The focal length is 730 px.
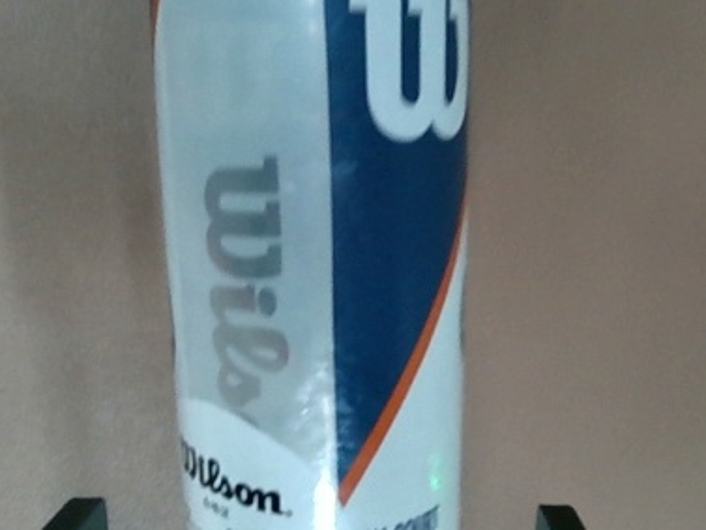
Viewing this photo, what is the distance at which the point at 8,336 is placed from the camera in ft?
0.688

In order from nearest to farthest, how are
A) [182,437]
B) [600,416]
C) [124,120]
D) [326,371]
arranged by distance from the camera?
[326,371]
[182,437]
[124,120]
[600,416]

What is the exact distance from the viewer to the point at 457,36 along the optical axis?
6.07 inches

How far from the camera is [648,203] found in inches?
9.61

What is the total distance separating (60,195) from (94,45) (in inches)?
1.67

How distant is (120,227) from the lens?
21.0 cm

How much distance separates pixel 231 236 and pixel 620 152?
0.147m

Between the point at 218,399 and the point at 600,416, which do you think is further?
the point at 600,416

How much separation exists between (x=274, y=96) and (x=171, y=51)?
0.027 meters

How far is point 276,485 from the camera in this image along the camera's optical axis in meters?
0.159

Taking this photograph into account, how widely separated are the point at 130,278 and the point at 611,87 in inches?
6.38

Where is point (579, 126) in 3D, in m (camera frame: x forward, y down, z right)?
(0.233, -0.045, 0.073)

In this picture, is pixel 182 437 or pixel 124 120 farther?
pixel 124 120

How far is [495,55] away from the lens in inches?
8.77

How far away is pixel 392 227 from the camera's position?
0.492 ft

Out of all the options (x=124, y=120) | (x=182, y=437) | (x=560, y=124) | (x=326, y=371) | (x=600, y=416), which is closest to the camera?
(x=326, y=371)

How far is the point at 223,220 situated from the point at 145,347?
84 millimetres

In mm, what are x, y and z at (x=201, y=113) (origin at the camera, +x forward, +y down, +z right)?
(148, -31, -31)

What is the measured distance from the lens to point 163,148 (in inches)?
6.33

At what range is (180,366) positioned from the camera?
17.0 centimetres

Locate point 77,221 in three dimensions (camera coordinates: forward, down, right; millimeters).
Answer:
(207, -12, -78)

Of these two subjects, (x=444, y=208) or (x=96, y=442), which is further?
(x=96, y=442)

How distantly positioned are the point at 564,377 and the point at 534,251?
0.047m
